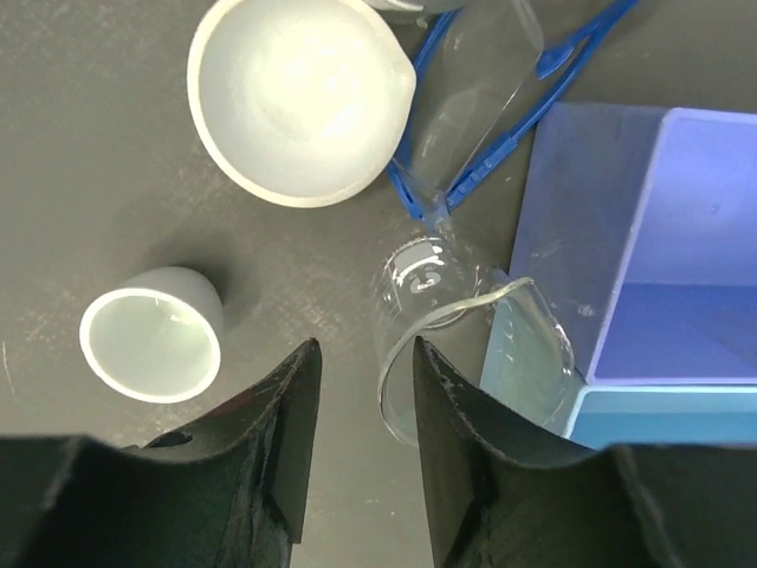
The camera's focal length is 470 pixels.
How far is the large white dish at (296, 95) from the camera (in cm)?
14.0
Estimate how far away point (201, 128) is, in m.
0.139
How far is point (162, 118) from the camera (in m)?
0.158
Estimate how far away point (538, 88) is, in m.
0.164
